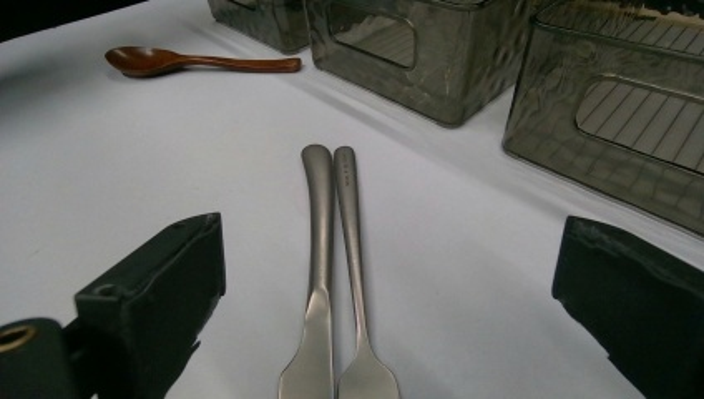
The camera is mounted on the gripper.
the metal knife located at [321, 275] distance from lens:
16.6 centimetres
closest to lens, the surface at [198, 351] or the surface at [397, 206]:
the surface at [198, 351]
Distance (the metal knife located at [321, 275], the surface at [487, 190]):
10.1 centimetres
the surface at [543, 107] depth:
18.4 centimetres
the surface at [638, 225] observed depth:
17.1 centimetres
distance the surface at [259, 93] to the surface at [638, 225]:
26.1 centimetres
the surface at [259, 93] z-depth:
29.0 centimetres
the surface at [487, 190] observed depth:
19.6 centimetres
